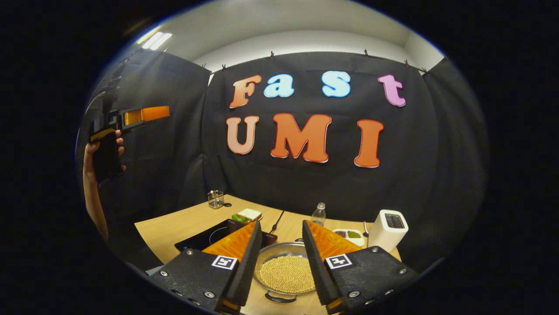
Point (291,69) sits 564 mm from the camera.
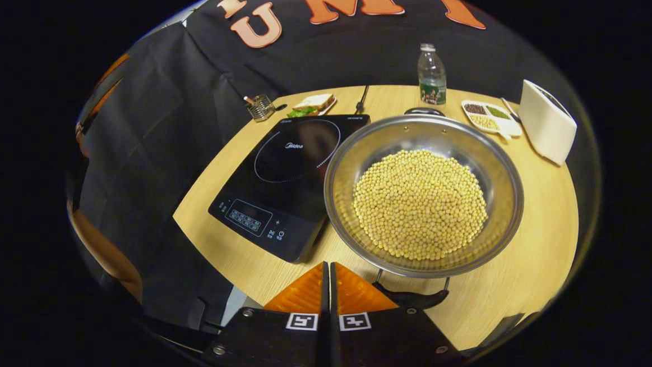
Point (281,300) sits 79 mm from the camera.
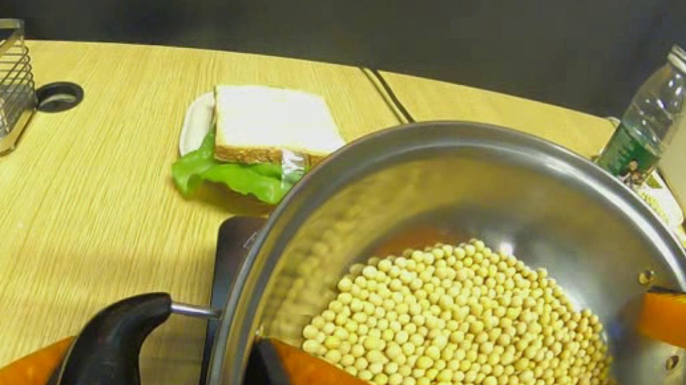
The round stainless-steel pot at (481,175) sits 230 mm from the camera.
